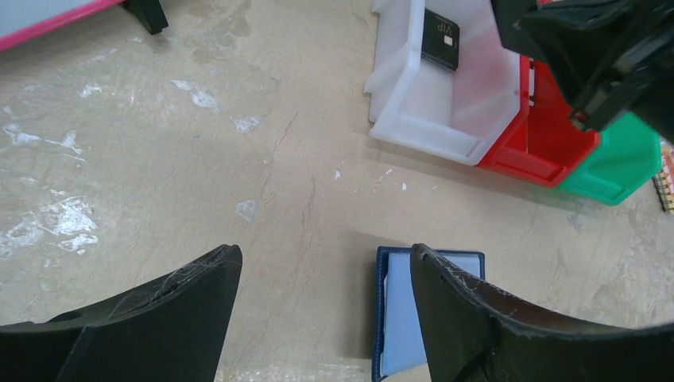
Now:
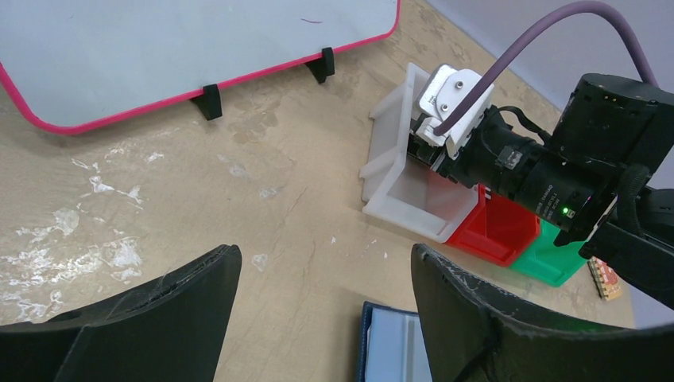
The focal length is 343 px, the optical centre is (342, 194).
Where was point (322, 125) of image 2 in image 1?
[310, 28]
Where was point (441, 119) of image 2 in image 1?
out of view
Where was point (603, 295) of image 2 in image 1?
[668, 208]
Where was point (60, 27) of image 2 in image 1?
out of view
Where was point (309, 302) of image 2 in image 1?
[313, 251]
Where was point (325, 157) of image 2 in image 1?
[318, 70]
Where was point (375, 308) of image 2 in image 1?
[392, 253]
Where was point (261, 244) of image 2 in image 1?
[246, 189]
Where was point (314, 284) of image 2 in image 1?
[317, 230]
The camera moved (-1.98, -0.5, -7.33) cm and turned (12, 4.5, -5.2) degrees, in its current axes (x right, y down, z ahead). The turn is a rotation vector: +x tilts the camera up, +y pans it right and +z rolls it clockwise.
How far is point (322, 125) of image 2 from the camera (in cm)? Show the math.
In image 1: (310, 28)
Lens distortion: small
Corrected for the turn = (310, 28) rotated by (-12, -4.5, 5.2) degrees = (297, 105)
Parallax in x = 297 - 322 = -25 px
Pixels from centre = 297 - 342 = -45 px
Depth = (focal length * move right - pixels from centre * move ahead) / parallax = (343 * (-1.98) - (-45) * (-7.33)) / (-25) = (-679.14 - 329.85) / (-25) = -1008.99 / (-25) = 40.4 cm
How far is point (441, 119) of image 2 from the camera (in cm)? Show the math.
In image 1: out of view, so can't triangulate
Depth by eye: about 26.6 cm
